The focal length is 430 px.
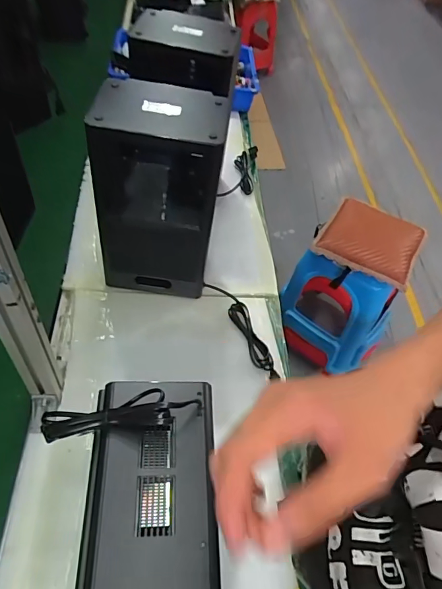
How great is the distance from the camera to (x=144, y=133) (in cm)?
58.6

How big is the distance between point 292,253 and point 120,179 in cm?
159.3

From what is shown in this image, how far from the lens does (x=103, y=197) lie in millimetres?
682

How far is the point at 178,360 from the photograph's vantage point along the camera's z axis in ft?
2.588

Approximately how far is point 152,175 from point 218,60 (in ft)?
0.966

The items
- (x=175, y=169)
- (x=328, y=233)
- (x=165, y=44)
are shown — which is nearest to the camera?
(x=175, y=169)

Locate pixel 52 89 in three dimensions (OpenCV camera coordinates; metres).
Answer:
(-0.438, -0.533, 1.118)

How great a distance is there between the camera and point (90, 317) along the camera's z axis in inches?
31.86

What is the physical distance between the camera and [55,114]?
118.1cm

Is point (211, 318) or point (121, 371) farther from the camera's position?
point (211, 318)

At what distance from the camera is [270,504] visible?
0.215 metres

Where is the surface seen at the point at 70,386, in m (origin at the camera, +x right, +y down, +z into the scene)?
(-0.253, 0.155, 0.723)

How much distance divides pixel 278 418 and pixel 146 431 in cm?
29.8

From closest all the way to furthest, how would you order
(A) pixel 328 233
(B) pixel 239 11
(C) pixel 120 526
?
(C) pixel 120 526 → (A) pixel 328 233 → (B) pixel 239 11

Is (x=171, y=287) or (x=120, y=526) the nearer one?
(x=120, y=526)

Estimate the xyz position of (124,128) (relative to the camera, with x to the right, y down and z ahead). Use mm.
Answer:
(-131, -224, 581)

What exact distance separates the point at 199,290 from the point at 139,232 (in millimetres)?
177

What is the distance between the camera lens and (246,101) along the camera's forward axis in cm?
128.9

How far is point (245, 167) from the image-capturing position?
1136 millimetres

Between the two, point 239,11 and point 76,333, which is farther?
point 239,11

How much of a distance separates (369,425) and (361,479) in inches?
1.10

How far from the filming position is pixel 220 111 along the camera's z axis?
0.643 m

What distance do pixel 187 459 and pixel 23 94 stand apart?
3.458ft
